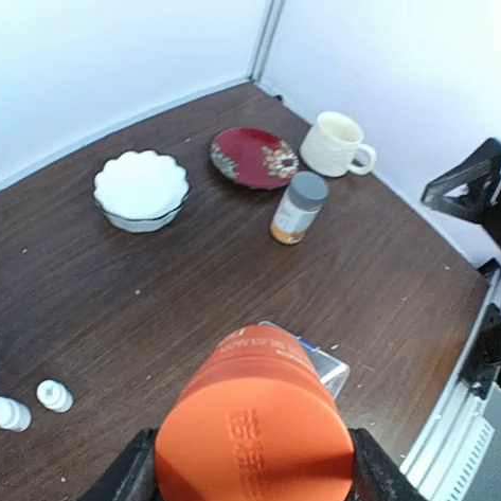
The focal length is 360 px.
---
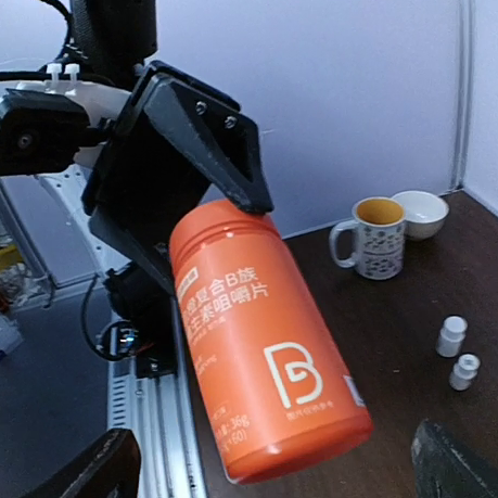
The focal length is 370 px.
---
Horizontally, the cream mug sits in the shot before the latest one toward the right.
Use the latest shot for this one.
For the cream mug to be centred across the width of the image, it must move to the left.
